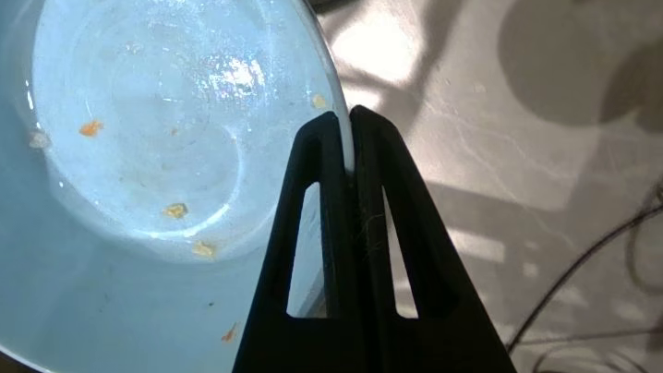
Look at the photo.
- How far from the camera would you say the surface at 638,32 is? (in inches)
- 20.6 in
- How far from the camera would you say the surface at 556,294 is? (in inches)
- 23.2 in
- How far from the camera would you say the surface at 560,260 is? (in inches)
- 22.9 in
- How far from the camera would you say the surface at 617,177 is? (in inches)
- 21.8 in
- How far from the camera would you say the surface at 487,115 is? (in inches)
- 22.6 in
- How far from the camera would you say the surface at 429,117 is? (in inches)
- 23.2 in
